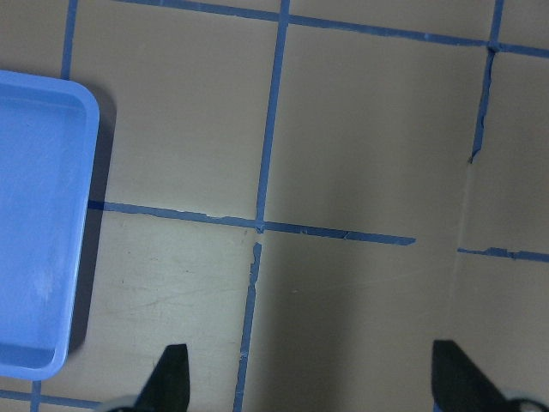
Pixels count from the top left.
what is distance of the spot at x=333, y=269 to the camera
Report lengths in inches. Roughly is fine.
around 19 inches
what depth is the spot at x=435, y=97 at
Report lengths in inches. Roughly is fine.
around 18 inches
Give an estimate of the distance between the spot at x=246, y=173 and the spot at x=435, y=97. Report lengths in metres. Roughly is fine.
around 0.24 metres
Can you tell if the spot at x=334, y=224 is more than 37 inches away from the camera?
no
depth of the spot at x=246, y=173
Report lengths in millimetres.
around 462 millimetres
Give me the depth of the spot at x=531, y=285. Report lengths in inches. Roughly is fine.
around 19 inches
